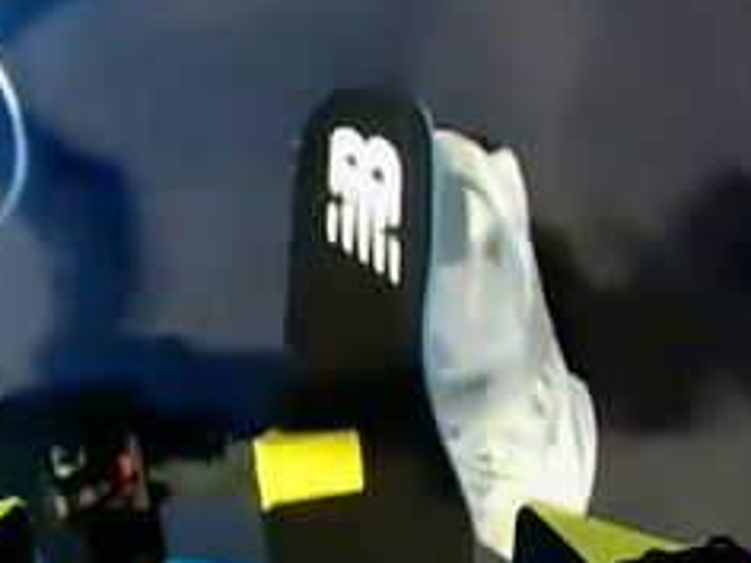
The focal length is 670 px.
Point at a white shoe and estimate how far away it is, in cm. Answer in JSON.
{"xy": [513, 408], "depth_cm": 34.1}
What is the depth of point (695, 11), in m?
0.388
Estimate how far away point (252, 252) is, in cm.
53.6
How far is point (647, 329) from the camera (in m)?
0.404
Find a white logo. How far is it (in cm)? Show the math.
Location: (364, 176)
Endpoints: (362, 261), (366, 137)
Apparent size = √((366 − 362)² + (261 − 137)²) = 124 px
Real size ≈ 4.9 cm
Distance = focal length × real size / apparent size = 670 × 4.9 / 124 = 26.5 cm
